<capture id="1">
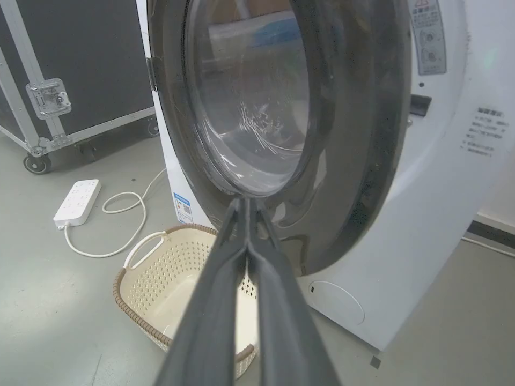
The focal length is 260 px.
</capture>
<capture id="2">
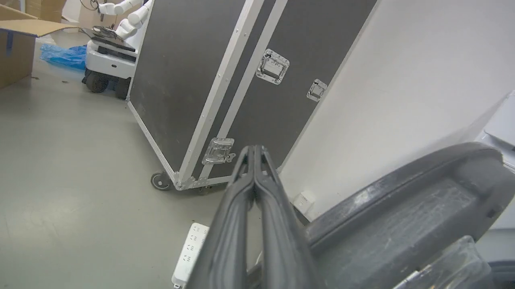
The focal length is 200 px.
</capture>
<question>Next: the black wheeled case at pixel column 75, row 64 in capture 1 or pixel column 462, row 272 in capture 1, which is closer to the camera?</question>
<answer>pixel column 462, row 272 in capture 1</answer>
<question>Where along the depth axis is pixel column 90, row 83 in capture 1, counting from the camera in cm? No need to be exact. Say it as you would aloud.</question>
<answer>ninety-eight centimetres</answer>
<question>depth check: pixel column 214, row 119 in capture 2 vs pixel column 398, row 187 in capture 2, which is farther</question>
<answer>pixel column 214, row 119 in capture 2</answer>
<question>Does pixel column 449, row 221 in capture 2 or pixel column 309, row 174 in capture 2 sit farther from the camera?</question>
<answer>pixel column 309, row 174 in capture 2</answer>
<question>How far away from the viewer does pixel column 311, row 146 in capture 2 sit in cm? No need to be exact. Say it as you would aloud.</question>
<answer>one hundred twenty-four centimetres</answer>
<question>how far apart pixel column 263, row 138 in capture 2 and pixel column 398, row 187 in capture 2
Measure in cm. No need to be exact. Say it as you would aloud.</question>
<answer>eighty-seven centimetres</answer>
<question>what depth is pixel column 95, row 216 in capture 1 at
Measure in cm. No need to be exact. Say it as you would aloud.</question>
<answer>eighty-six centimetres</answer>
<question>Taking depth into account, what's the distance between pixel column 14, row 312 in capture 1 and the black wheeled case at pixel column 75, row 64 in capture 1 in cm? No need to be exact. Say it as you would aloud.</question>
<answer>eighty-five centimetres</answer>
